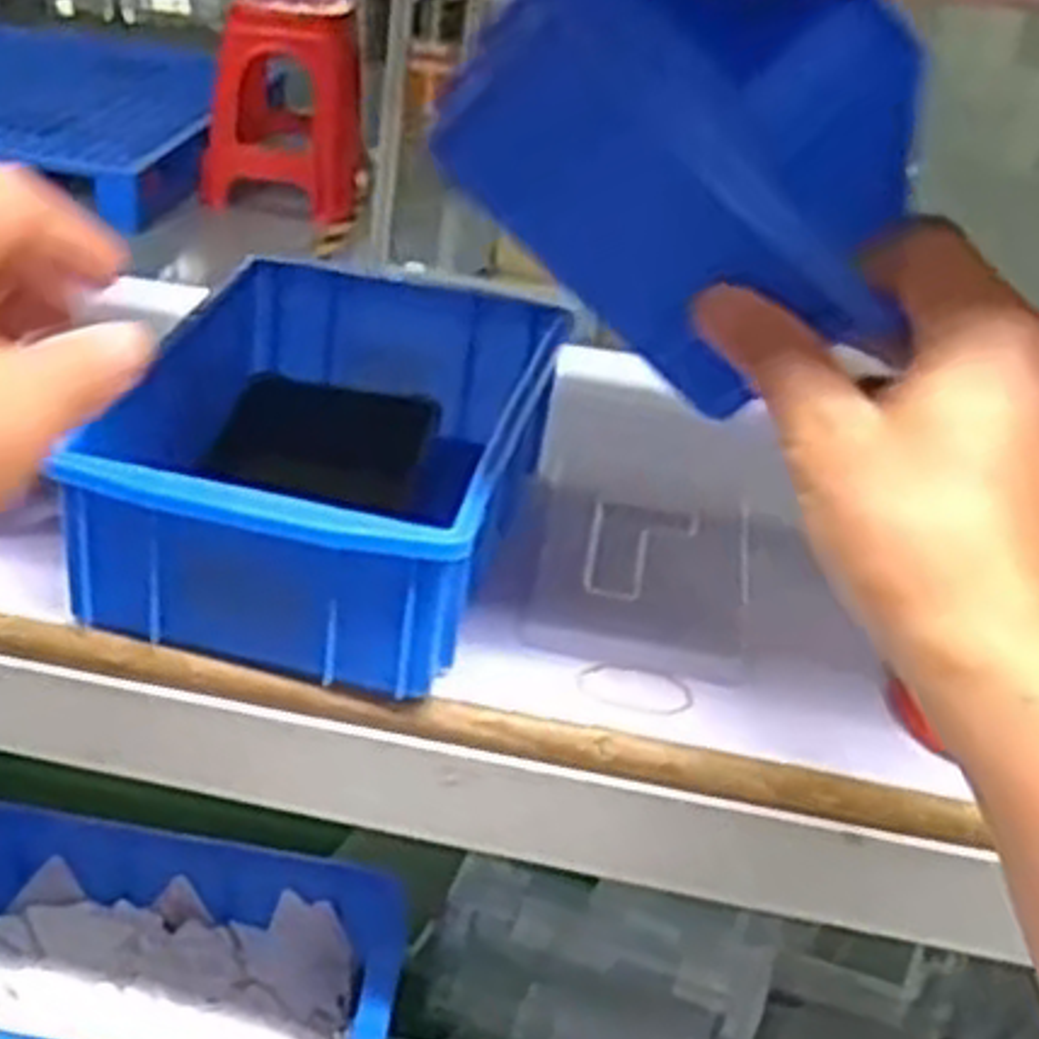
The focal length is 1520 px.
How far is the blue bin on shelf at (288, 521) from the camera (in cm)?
54.3
